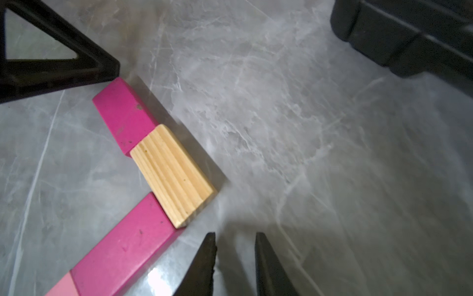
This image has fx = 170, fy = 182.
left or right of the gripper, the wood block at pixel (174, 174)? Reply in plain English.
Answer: Relative to the end effector, the wood block at pixel (174, 174) falls on the left.
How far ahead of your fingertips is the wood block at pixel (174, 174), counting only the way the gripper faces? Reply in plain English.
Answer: In the pointing direction, the distance still to close between the jaws and the wood block at pixel (174, 174) is 0.023 m.
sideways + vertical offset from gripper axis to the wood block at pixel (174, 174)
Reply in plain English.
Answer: In the gripper's frame, pointing the fingers straight at the wood block at pixel (174, 174) calls for a shift of 0.038 m left and 0.027 m up.
